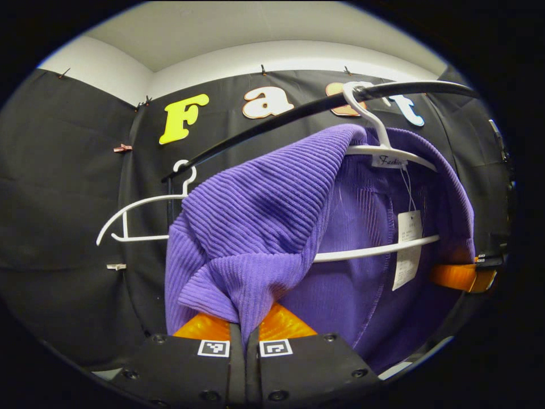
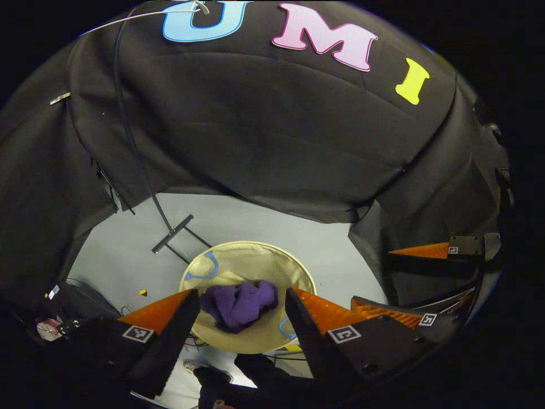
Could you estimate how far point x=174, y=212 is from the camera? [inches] 35.9 inches
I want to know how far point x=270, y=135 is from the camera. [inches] 24.8 inches
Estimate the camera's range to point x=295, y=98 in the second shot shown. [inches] 20.4 inches
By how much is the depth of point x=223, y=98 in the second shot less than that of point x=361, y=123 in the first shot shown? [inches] 7.4 inches
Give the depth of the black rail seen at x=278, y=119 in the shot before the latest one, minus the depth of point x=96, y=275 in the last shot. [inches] -15.7 inches
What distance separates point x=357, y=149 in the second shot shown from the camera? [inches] 24.0 inches
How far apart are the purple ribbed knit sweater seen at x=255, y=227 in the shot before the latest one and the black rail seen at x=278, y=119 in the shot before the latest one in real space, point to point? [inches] 6.9 inches
